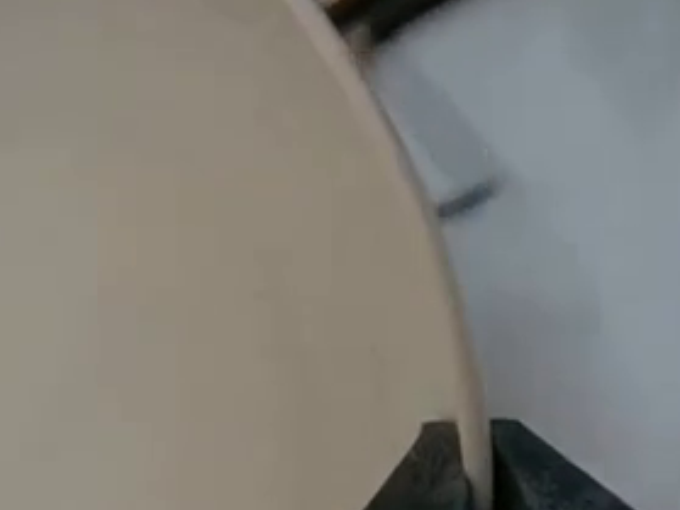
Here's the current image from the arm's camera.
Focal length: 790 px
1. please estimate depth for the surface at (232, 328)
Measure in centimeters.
15.0 centimeters.
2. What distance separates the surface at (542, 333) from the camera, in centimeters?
41.7 centimeters.
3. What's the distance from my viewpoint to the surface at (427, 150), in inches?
21.7 inches.
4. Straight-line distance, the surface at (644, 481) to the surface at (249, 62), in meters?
0.292 meters.
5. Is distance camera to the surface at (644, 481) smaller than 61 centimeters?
Yes.
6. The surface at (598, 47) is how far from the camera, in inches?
19.5 inches.
